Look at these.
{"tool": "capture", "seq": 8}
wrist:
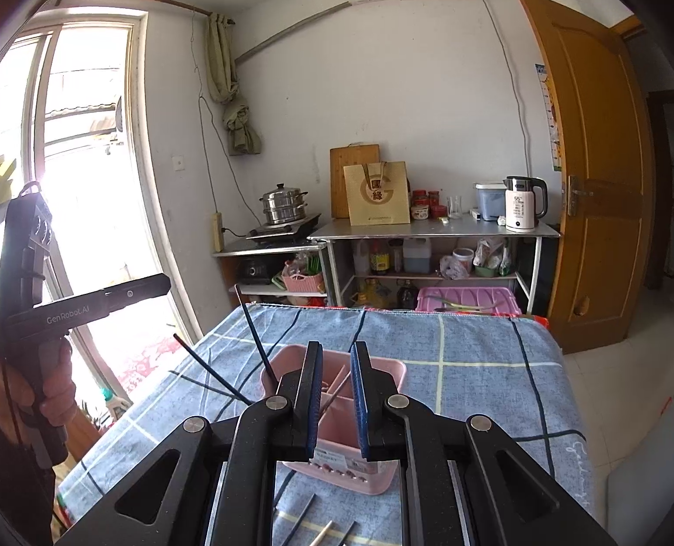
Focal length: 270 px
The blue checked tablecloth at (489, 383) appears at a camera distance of 1.2ft.
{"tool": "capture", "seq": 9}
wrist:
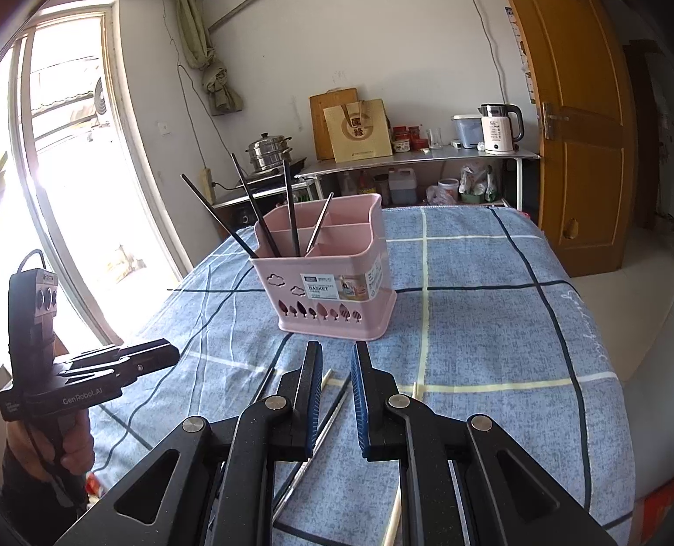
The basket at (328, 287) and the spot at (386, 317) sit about 0.3ft from each other.
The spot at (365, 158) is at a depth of 4.4ft.
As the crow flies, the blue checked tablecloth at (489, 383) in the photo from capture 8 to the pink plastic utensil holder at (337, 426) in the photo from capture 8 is 0.9ft.
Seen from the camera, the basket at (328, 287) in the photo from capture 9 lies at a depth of 0.9ft.
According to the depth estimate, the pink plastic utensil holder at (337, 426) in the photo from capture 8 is 0.9ft from the camera.
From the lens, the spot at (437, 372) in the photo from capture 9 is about 0.8ft away.
